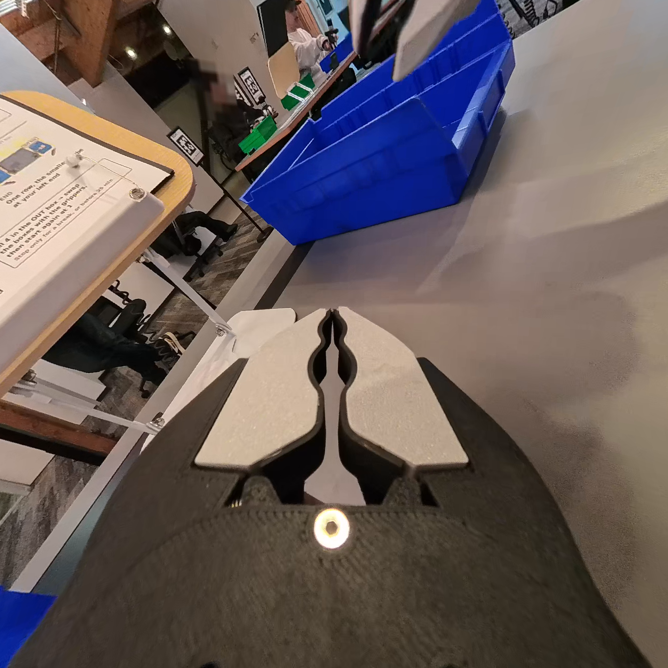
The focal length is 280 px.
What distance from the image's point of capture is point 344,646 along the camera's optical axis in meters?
0.038

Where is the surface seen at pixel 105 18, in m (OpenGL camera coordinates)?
(-3.423, 4.731, -4.200)

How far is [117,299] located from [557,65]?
4398 mm

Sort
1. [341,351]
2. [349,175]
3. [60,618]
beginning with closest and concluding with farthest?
[60,618] < [341,351] < [349,175]

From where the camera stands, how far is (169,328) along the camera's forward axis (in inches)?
130.19

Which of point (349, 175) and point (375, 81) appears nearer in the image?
point (349, 175)

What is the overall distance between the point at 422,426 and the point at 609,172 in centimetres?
24.8

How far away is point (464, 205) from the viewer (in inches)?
10.40

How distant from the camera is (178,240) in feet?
11.782

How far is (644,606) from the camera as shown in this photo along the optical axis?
0.091 m

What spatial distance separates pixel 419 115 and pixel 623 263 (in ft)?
0.553

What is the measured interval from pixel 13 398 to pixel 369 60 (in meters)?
4.747

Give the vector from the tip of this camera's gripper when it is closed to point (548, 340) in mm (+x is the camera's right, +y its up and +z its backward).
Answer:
(118, -14, -11)

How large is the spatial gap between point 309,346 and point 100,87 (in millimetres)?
7695

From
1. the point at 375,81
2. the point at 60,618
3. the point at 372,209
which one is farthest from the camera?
the point at 375,81

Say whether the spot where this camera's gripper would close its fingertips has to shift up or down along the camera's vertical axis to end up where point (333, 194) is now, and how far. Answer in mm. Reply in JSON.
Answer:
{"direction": "up", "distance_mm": 149}

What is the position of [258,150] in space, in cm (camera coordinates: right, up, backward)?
(-57.0, 138.8, -212.0)

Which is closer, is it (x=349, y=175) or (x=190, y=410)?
(x=190, y=410)

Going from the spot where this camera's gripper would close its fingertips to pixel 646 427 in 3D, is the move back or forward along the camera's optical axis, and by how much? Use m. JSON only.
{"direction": "back", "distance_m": 0.029}

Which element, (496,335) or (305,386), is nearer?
(305,386)

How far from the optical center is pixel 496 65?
276 mm

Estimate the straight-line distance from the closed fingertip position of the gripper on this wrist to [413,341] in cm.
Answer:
8.9

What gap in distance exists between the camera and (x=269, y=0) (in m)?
1.781

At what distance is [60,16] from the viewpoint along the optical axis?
427.7cm

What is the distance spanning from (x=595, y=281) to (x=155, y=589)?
22.0cm

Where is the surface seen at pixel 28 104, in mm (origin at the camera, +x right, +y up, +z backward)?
(-303, 228, -278)

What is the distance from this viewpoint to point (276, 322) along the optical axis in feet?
1.099
